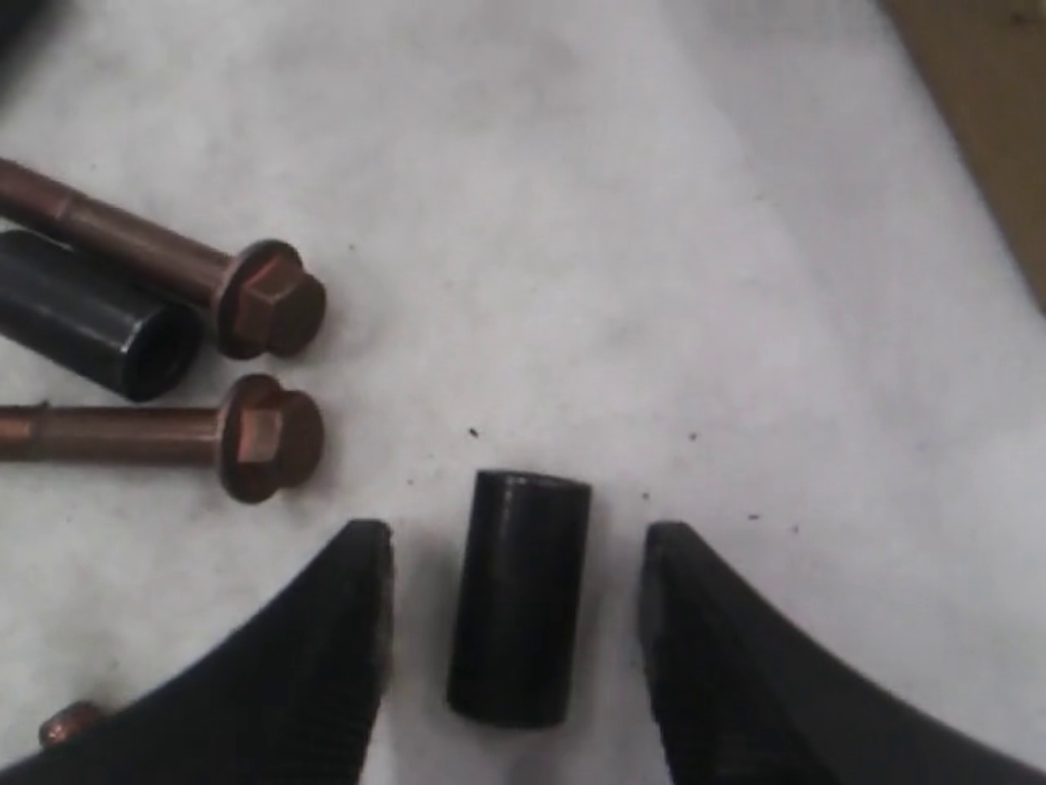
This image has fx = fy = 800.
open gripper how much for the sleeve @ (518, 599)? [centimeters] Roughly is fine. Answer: It measures about 2 centimeters.
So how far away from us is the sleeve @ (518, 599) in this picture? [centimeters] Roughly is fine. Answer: 12 centimeters.
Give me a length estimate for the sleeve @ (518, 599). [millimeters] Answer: It's 37 millimeters long.
